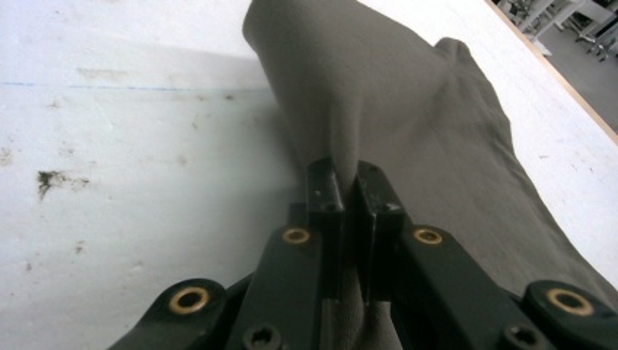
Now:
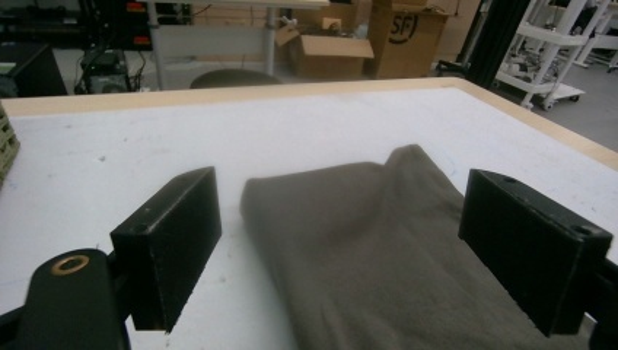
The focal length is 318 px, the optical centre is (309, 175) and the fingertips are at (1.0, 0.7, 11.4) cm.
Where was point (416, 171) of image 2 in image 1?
[459, 74]
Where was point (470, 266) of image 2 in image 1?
[502, 208]
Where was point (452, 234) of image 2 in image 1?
[486, 164]
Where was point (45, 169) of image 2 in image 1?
out of view
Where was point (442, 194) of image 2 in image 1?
[486, 112]
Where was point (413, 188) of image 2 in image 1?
[454, 95]
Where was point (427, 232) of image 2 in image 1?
[460, 154]
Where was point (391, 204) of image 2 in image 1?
[426, 106]
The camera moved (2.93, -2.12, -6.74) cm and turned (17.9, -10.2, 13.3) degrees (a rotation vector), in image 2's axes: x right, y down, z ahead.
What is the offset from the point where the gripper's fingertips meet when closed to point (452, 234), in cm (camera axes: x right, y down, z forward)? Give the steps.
Match in image 1: (486, 164)
Lens distortion: small
Corrected for the turn = (486, 164) rotated by (-17.9, 10.2, -13.3) degrees = (577, 215)
Disparity in x = 577 - 452 = 125 px
Pixels from centre = 577 - 309 = 268 px
Depth = (focal length * move right - pixels from centre * move ahead) / disparity = (318 * 2.93 - 268 * (-6.74)) / 125 = (931.74 - (-1806.32)) / 125 = 2738.06 / 125 = 21.9 cm
Right of the camera = (x - centre x) * depth / focal length = (452 - 309) * 21.9 / 318 = 9.8 cm
Down from the camera = (y - centre y) * depth / focal length = (234 - 175) * 21.9 / 318 = 4.1 cm
Offset = (right, down, depth) - fingertips = (9.8, 4.1, 21.9) - (1.0, 0.7, 11.4) = (8.8, 3.4, 10.5) cm
Between the fingers? no
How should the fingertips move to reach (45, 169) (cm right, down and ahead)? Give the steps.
Match in image 1: out of view, so can't triangulate
Depth ~ 24.6 cm
Right of the camera ~ -20.7 cm
Down from the camera ~ -0.5 cm
Offset = (right, down, depth) - fingertips = (-20.7, -0.5, 24.6) - (1.0, 0.7, 11.4) = (-21.7, -1.2, 13.2) cm
Between the fingers? no
